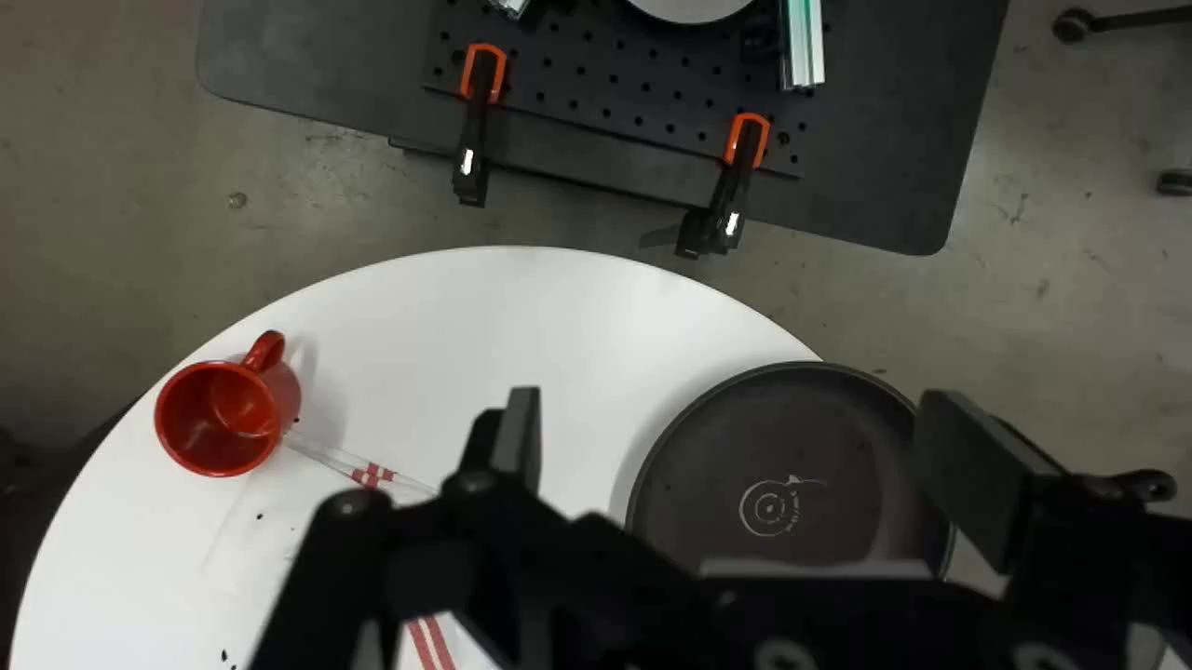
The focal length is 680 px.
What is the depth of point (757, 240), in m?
1.349
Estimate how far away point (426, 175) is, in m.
1.280
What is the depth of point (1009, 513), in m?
0.127
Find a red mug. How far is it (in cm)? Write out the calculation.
Location: (225, 412)
Endpoints: (210, 361), (255, 465)
Apparent size = √((255 − 210)² + (465 − 361)²) = 113 px
Real size ≈ 8.7 cm
Distance = focal length × real size / apparent size = 680 × 8.7 / 113 = 52.4 cm
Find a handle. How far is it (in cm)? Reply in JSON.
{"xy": [263, 356], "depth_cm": 52.0}
